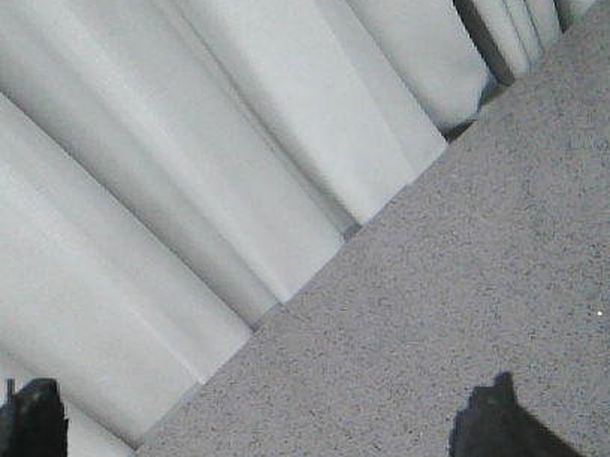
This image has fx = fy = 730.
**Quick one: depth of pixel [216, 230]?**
672 mm

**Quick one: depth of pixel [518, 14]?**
787 mm

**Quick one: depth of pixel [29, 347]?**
626 mm

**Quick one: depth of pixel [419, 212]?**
732 mm

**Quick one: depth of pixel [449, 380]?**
595 mm

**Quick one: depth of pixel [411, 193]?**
755 mm

